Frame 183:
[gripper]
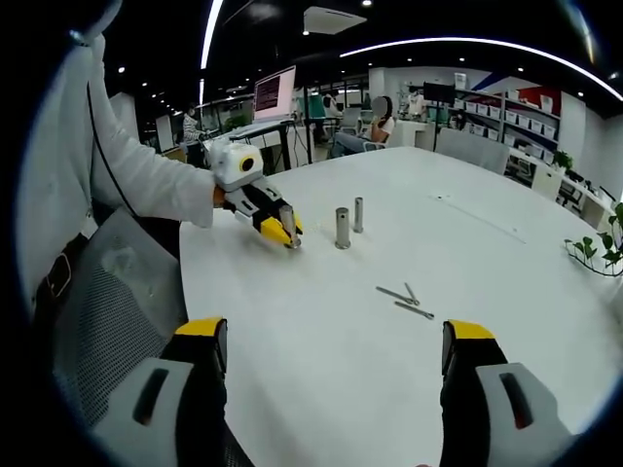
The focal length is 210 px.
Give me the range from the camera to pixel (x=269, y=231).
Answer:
around 28.9cm
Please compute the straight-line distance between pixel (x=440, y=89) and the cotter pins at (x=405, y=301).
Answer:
around 410.2cm
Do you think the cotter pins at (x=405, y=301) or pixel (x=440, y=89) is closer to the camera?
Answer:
the cotter pins at (x=405, y=301)
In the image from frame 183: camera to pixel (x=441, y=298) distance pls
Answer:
around 22.9cm
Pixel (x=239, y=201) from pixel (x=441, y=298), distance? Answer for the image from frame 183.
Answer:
around 32.2cm
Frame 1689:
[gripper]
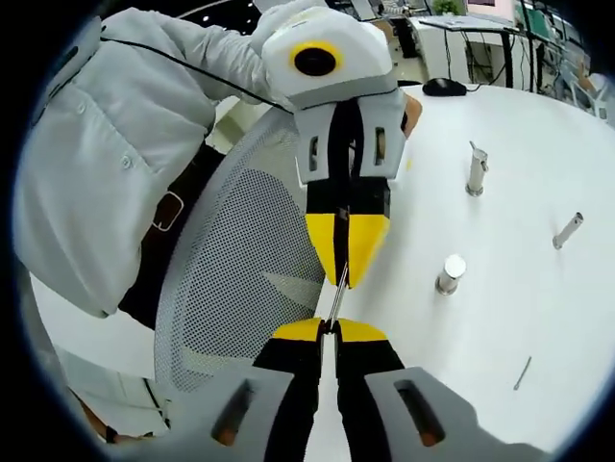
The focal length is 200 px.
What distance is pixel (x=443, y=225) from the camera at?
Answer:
around 21.5cm
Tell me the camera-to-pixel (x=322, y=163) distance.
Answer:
around 13.0cm
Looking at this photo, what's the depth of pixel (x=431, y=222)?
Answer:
around 22.4cm
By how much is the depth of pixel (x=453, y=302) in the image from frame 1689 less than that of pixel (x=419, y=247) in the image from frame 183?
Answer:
14.7cm
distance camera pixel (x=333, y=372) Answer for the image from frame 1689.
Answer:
around 18.9cm
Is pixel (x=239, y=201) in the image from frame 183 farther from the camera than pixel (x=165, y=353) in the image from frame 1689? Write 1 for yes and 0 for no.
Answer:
1
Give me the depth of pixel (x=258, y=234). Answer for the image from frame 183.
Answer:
around 38.0cm
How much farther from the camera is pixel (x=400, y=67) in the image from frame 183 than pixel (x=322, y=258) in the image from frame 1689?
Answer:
388.3cm
